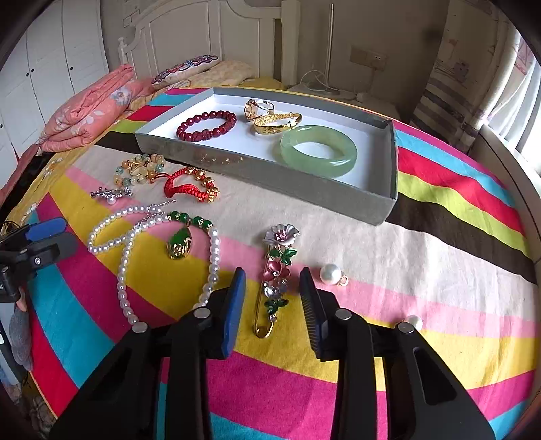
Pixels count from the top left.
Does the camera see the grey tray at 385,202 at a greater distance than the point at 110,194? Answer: no
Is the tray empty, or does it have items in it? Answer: It has items in it.
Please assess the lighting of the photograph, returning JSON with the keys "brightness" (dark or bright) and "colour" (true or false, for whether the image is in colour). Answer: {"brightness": "bright", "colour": true}
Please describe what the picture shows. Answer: Black robotic grippers are positioned over a colourful striped cloth on which assorted jewellery is laid out, with a shallow tray holding further pieces behind.
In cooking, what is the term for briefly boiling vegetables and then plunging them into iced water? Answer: Blanching
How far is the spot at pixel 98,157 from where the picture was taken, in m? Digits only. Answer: 0.236
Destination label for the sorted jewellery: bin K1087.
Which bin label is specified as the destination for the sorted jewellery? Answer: K1087
